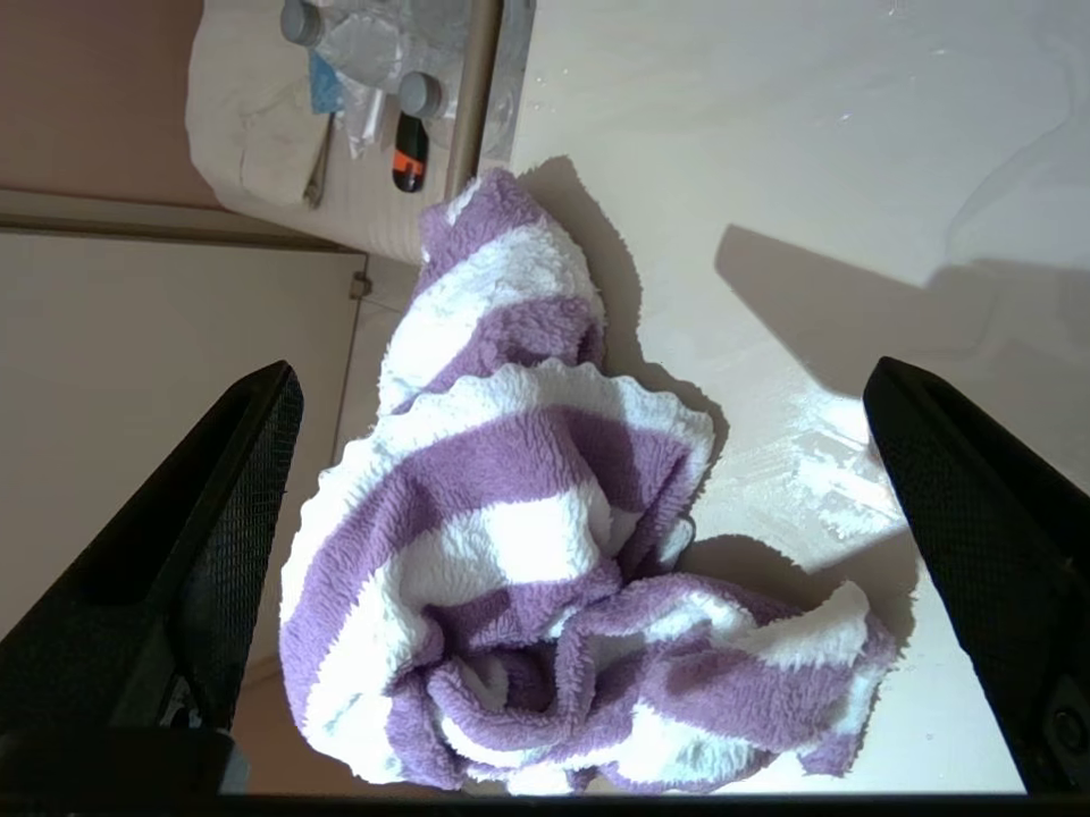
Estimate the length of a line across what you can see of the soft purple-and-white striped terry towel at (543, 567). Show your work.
Actual size ≈ 15.6 cm
Edges: (321, 750), (711, 429)
Size in pixels = √((711 - 321)² + (750 - 429)²) = 505 px
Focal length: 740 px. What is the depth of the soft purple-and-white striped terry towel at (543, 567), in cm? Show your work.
Depth = focal length × actual size / size in pixels = 740 × 15.6 / 505 = 22.9 cm
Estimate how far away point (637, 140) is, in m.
0.24
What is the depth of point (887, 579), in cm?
20.4
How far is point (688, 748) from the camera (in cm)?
20.0
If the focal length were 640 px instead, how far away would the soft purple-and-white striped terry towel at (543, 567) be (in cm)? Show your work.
Depth = focal length × actual size / size in pixels = 640 × 15.6 / 505 = 19.8 cm
